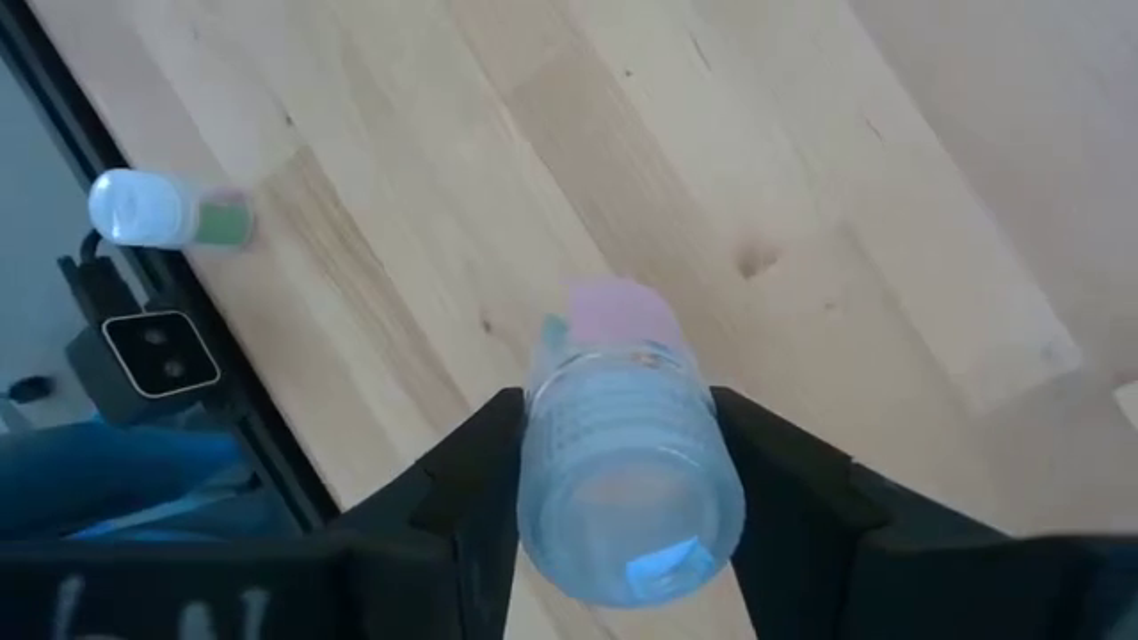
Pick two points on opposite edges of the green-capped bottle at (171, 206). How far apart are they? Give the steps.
Real size: about 3.3 cm
Opposite edges: (168, 247), (174, 176)
Size in the image = sqrt((174 - 168)^2 + (247 - 176)^2) = 71 px
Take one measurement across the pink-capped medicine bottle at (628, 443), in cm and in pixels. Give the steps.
Real size: about 3.0 cm
Opposite edges: (523, 436), (727, 451)
Size in the image = sqrt((727 - 523)^2 + (451 - 436)^2) = 205 px
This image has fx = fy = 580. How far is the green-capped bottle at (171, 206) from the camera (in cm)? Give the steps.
Distance from the camera = focal length * real size / size in the image = 580 * 3.3 / 71 = 27.0 cm
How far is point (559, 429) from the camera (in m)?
0.083
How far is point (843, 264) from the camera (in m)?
0.243
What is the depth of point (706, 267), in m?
0.255
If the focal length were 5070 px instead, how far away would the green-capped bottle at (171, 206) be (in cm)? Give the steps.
Distance from the camera = focal length * real size / size in the image = 5070 * 3.3 / 71 = 235.6 cm
